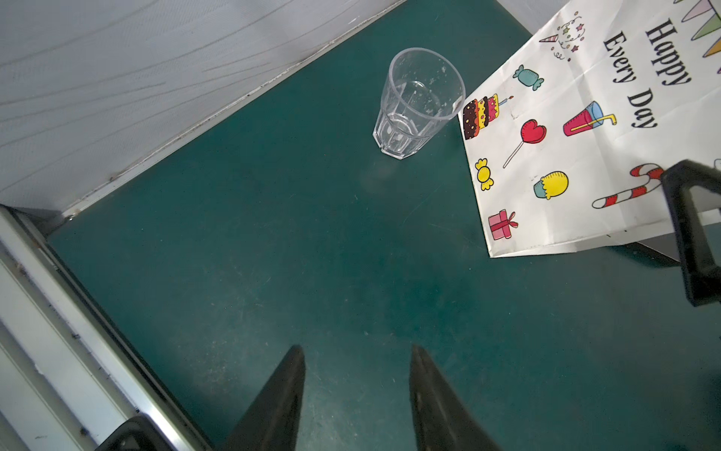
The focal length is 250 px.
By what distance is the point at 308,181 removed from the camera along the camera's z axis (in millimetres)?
291

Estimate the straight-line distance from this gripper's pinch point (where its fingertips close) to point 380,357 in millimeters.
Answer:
179

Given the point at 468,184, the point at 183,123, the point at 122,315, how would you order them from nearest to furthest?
the point at 122,315, the point at 183,123, the point at 468,184

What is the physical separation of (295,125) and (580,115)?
288 mm

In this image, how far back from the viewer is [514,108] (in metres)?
0.289

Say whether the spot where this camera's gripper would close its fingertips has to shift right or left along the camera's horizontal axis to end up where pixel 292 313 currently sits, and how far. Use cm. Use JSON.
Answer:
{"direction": "left", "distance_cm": 6.2}

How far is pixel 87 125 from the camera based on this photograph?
215 mm

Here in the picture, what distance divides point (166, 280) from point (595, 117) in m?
0.404

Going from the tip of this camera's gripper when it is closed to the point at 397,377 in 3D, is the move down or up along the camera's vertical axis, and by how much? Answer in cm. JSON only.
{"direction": "down", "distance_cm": 9.8}

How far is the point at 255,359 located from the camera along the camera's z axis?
0.755ft

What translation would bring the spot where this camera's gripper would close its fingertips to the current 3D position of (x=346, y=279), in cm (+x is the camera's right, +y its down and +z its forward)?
(-1.1, 1.0, 17.3)

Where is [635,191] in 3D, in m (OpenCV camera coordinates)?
(0.214, -0.018, 0.193)

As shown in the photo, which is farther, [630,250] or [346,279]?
[630,250]

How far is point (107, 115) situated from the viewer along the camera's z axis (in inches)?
8.76

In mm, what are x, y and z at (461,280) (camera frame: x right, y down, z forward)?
(123, 69, 296)

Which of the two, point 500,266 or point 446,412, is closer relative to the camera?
point 446,412

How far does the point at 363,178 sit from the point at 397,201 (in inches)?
1.95

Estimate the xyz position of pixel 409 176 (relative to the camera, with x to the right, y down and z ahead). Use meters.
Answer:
(0.068, -0.049, 0.322)

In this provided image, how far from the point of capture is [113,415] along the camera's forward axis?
0.654 feet

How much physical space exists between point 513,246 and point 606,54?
7.02 inches

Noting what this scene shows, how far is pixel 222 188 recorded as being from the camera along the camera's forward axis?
0.882 ft

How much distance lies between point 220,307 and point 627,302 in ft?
1.641

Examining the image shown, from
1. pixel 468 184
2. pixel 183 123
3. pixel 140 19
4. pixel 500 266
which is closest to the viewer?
pixel 140 19

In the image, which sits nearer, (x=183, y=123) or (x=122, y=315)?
(x=122, y=315)

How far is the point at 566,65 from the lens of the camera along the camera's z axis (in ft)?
0.782

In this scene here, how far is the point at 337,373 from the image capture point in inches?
9.49

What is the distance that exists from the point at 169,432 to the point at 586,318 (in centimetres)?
45.5
